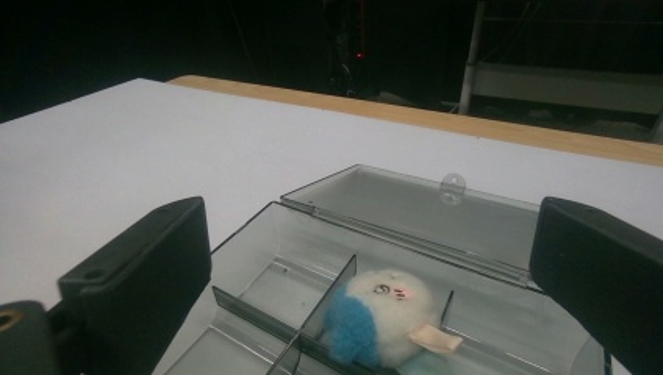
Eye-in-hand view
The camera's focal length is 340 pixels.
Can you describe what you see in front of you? Between two dark gripper fingers, a blue and white plush toy sits in a clear, divided plastic box on a white-topped table with a wooden edge.
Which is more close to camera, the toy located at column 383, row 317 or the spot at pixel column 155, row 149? The toy located at column 383, row 317
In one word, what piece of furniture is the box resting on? Table
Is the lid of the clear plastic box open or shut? Open
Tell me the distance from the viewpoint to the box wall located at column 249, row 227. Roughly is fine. Approx. 20 centimeters
